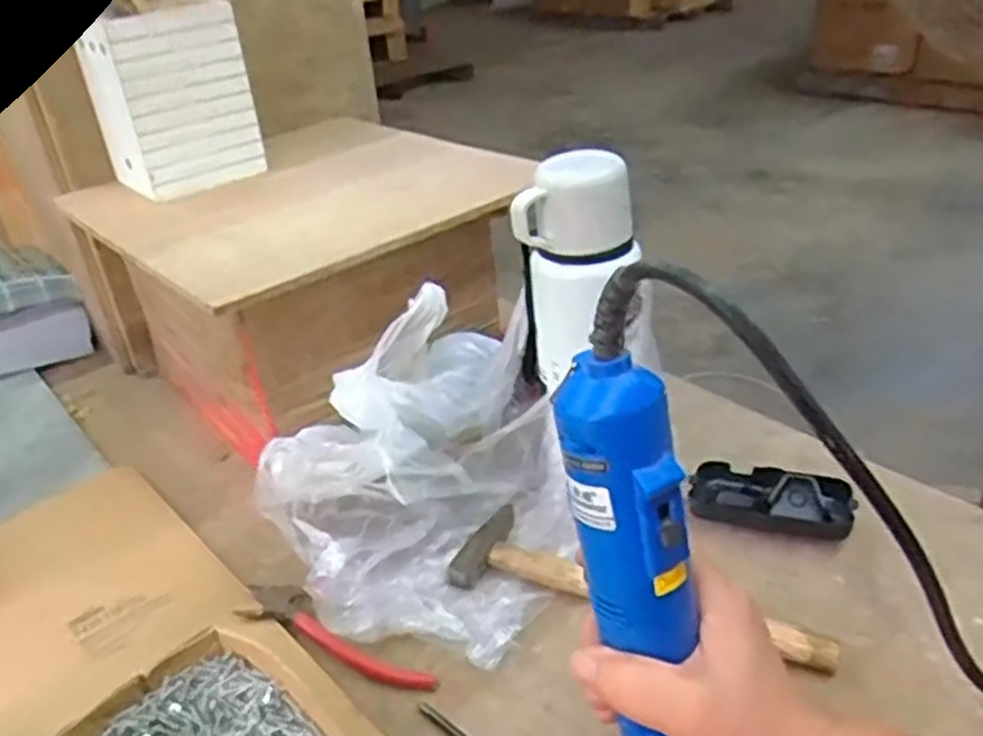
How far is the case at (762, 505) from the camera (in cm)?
60.6
